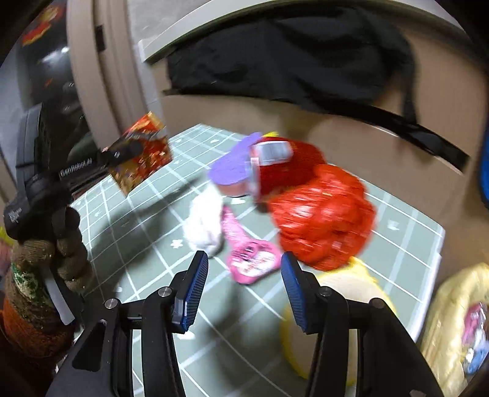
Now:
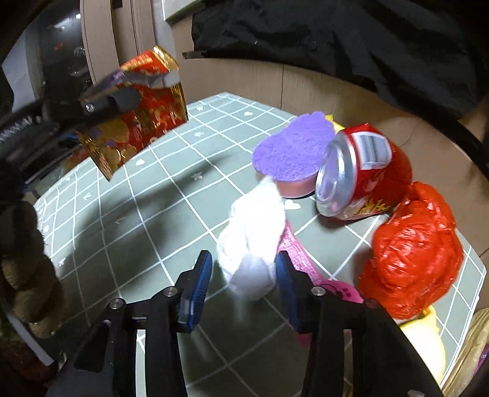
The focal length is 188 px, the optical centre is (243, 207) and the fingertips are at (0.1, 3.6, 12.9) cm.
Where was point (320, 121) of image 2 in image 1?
[257, 139]
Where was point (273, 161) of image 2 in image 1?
[221, 173]
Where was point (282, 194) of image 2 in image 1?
[225, 193]
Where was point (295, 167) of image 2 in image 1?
[235, 175]
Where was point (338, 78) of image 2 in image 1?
[275, 100]
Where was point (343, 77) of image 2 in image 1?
[276, 99]
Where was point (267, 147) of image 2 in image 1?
[218, 164]
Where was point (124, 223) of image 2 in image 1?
[128, 226]
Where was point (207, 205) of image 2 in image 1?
[182, 208]
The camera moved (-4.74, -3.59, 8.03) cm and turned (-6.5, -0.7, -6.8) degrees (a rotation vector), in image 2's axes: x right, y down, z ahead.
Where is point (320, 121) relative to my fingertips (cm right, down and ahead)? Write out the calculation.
Same point in image 1: (257, 139)
Lens distortion: too large to triangulate
Depth ≈ 17.4 cm
Right of the camera ≈ 8.2 cm
Down from the camera ≈ -9.1 cm
Offset = (right, down, depth) − fingertips = (8.2, -9.1, 17.4) − (0.1, 3.6, 12.9) = (8.1, -12.7, 4.5) cm
Would the fingertips close on that exact spot? no
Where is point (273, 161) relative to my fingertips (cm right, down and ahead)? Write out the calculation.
Same point in image 1: (221, 173)
Lens distortion: small
With the camera's turn undone = (221, 173) rotated by (6.5, 0.7, 6.8) degrees = (228, 148)
Shift in x = 228 − 273 = -45 px
Pixels from centre = 228 − 243 = -15 px
Depth = (focal length × move right − pixels from centre × move ahead) ÷ shift = (188 × (-4.74) − (-15) × 8.03) ÷ (-45) = (-891.12 − (-120.45)) ÷ (-45) = -770.67 ÷ (-45) = 17.1 cm
Right of the camera = (x − centre x) × depth ÷ focal length = (273 − 243) × 17.1 ÷ 188 = 2.7 cm
Down from the camera = (y − centre y) × depth ÷ focal length = (161 − 207) × 17.1 ÷ 188 = -4.2 cm
Offset = (right, down, depth) − fingertips = (2.7, -4.2, 17.1) − (0.1, 3.6, 12.9) = (2.6, -7.8, 4.2) cm
Would the fingertips close on that exact spot? no
